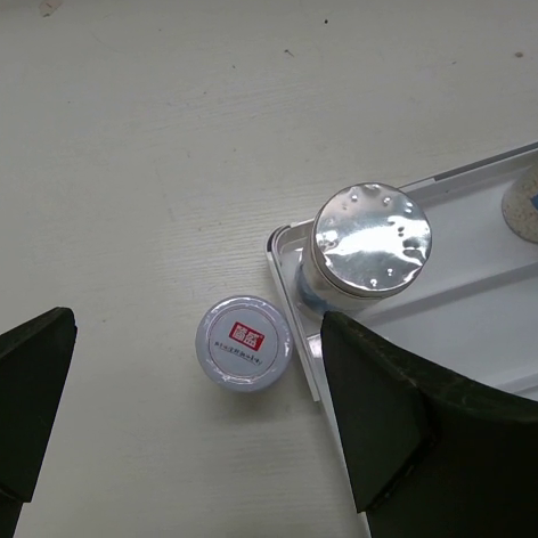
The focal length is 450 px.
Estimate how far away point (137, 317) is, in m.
0.39
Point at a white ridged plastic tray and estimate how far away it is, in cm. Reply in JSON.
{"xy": [491, 308], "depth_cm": 35.0}
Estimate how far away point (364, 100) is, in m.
0.41
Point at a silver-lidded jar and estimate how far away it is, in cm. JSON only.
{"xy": [368, 245], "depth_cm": 21.9}
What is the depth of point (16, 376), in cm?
10.8
